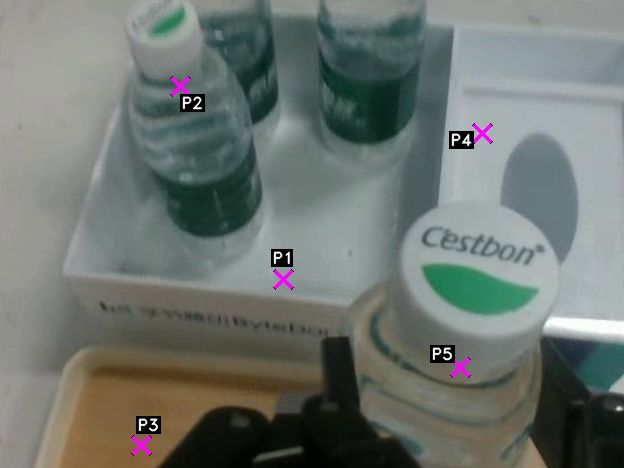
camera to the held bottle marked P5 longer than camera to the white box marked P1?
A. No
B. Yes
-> A
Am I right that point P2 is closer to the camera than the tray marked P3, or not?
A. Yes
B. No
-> A
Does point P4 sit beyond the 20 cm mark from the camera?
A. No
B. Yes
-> B
